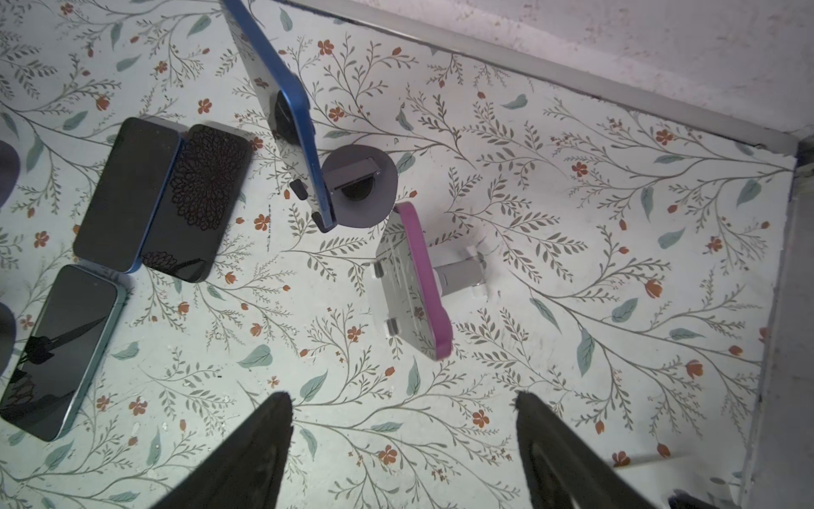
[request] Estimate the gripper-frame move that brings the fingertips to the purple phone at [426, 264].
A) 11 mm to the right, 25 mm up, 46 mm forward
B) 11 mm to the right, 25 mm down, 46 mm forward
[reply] A
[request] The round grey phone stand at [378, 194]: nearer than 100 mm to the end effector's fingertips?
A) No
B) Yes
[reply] A
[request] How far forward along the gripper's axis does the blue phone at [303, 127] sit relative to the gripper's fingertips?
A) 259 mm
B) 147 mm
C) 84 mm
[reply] C
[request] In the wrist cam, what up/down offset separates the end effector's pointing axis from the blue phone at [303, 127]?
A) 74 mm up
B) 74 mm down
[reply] A
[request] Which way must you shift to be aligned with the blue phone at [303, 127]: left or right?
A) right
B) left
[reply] B
